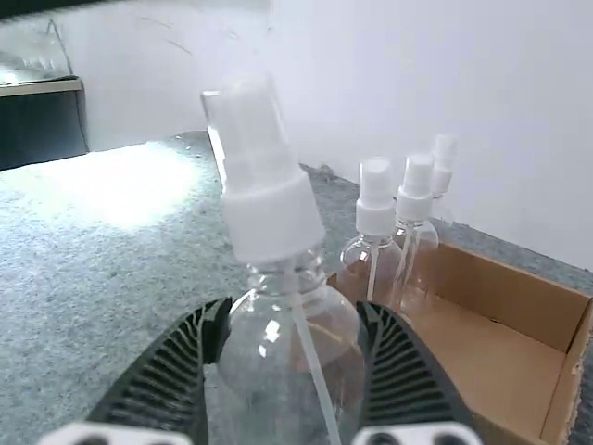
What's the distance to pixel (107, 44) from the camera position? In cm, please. 94.8 cm
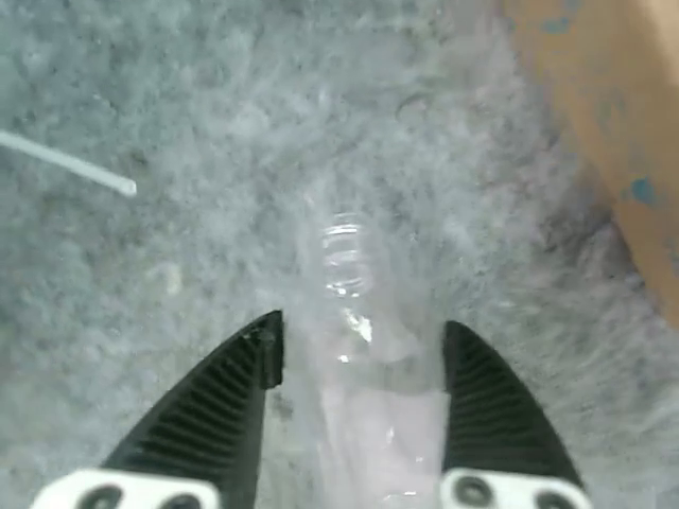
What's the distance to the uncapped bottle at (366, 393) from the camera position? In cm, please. 14.9 cm
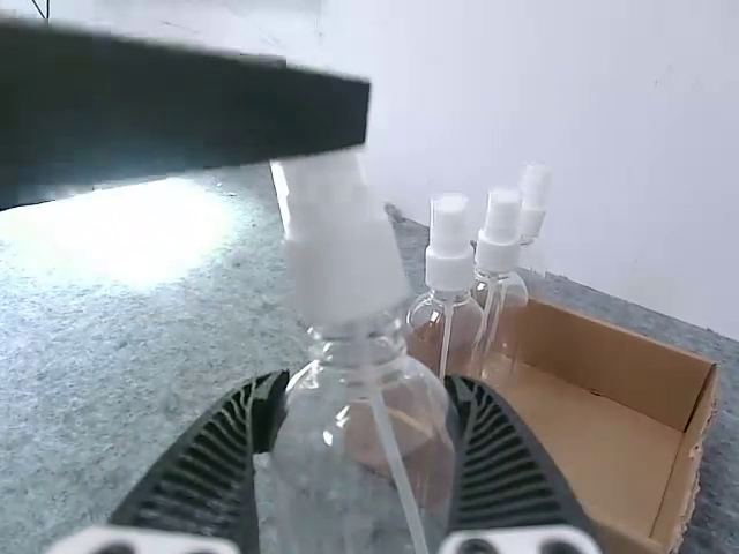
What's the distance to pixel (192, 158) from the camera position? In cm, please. 7.6 cm
